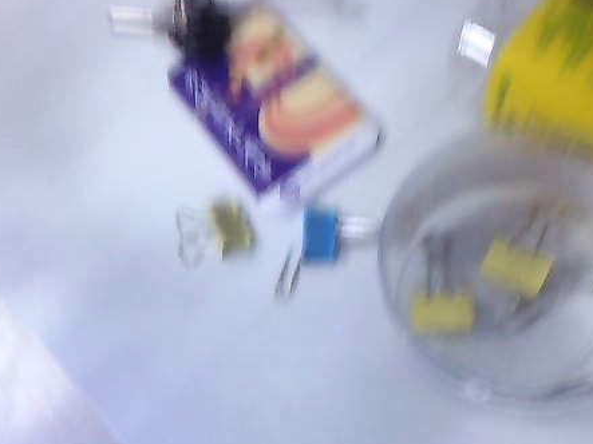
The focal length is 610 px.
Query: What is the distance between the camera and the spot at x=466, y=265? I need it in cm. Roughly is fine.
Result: around 26 cm
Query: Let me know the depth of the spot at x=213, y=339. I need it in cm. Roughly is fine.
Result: around 28 cm
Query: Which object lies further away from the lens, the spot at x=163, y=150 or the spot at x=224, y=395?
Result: the spot at x=163, y=150
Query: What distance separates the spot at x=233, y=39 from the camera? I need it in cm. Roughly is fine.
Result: around 34 cm
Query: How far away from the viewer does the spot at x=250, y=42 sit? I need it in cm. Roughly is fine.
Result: around 33 cm
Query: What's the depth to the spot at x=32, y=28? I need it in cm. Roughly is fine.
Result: around 38 cm
